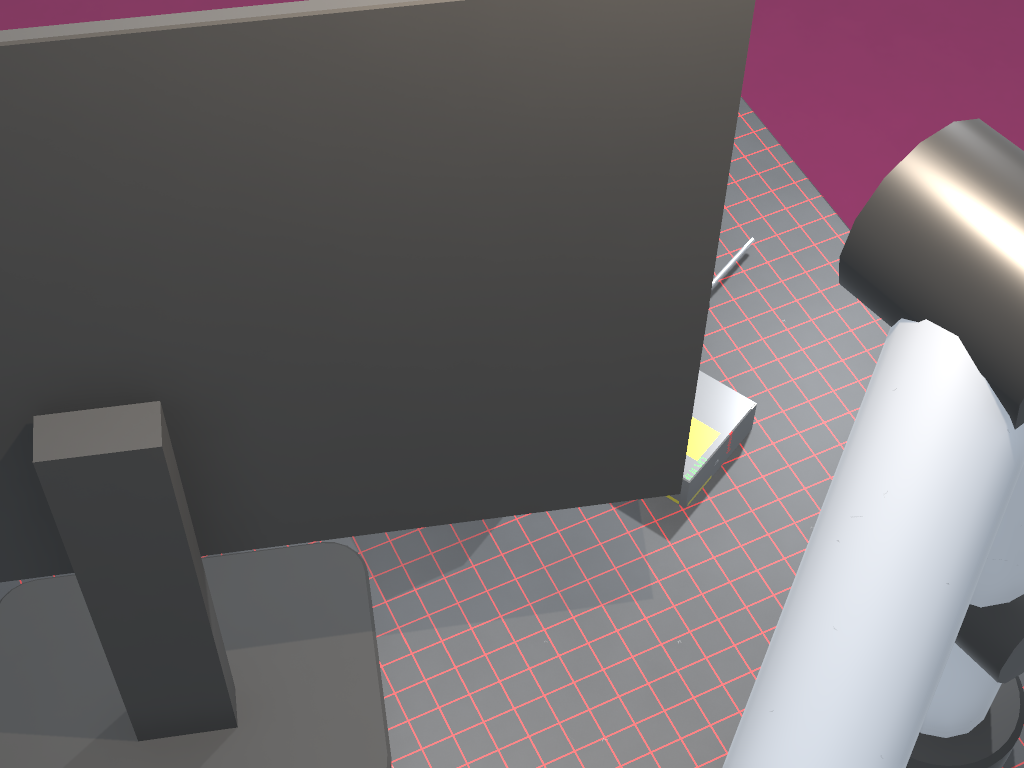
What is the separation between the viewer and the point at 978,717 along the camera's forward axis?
0.91 m

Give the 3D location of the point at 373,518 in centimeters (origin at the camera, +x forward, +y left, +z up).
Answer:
(85.4, 6.9, -6.7)

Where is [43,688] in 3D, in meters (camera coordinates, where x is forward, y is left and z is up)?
(0.963, 0.265, -0.172)

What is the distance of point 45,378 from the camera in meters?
0.73

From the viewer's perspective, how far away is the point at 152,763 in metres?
0.94

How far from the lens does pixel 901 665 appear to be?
1.847 ft

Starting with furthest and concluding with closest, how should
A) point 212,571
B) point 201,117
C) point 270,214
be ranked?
1. point 212,571
2. point 270,214
3. point 201,117

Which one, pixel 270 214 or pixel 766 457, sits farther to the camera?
pixel 766 457

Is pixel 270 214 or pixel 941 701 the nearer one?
pixel 270 214

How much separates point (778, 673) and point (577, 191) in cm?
21.7

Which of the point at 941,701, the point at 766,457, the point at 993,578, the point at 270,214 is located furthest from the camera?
the point at 766,457

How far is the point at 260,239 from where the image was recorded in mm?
682

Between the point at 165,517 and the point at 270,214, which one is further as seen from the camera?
the point at 165,517

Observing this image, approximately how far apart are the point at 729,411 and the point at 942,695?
244 mm

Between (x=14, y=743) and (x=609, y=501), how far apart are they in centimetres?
36.0

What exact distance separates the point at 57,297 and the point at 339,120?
145 millimetres

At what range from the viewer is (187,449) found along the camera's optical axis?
2.572 feet

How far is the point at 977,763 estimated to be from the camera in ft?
3.00

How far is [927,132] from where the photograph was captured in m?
2.33

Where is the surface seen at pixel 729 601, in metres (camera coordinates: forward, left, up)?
(1.012, -0.129, -0.129)

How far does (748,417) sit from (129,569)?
0.42 m

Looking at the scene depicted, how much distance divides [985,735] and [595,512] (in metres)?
0.27

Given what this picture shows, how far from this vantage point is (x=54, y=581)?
1006mm
